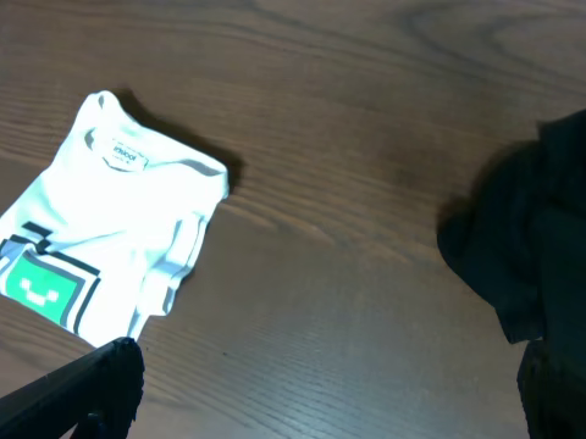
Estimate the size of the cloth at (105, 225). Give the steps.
Physical size ~ 19.8 cm
Opposite edges: (47, 318), (163, 136)
Size in pixels = sqrt((163 - 47)**2 + (318 - 136)**2) = 216 px
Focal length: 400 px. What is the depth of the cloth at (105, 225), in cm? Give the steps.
Depth = focal length * physical size / size in pixels = 400 * 19.8 / 216 = 36.7 cm
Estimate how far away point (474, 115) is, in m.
0.388
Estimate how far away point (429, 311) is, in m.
0.354
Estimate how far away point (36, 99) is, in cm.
46.9
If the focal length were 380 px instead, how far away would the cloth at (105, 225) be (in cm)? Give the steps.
Depth = focal length * physical size / size in pixels = 380 * 19.8 / 216 = 34.8 cm
